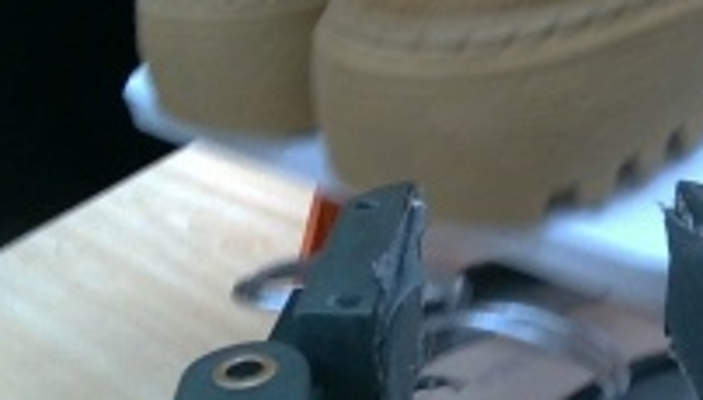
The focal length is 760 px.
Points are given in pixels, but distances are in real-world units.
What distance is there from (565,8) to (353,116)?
0.193 ft

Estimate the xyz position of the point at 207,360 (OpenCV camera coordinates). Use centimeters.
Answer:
(-1.3, 1.5, 7.3)

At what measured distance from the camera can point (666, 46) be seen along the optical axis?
167mm

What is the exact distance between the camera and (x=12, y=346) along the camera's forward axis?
47.6cm

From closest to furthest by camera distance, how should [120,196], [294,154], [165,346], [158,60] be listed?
[294,154] → [158,60] → [165,346] → [120,196]

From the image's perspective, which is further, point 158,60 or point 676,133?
point 158,60

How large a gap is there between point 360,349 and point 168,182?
548mm

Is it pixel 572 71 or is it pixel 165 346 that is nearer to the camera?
pixel 572 71

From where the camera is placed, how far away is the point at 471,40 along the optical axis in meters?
0.168

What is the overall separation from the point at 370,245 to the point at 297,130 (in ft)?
0.511

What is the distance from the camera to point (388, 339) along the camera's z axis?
3.15 inches

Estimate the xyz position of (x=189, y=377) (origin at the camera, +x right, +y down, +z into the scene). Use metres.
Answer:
(-0.014, 0.016, 0.071)

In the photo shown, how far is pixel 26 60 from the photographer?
3.701ft

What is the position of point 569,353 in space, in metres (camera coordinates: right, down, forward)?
(0.082, 0.058, 0.276)

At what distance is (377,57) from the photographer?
18.2 cm

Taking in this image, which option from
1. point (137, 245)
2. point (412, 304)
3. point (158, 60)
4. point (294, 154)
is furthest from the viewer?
point (137, 245)

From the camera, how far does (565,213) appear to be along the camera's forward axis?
0.170 m

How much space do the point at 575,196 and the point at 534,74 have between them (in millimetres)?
31

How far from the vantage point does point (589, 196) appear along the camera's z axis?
0.559ft

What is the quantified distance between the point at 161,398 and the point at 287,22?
24.6 cm

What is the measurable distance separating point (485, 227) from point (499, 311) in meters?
0.109

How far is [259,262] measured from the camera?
48.9 cm

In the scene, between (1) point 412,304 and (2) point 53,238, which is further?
(2) point 53,238
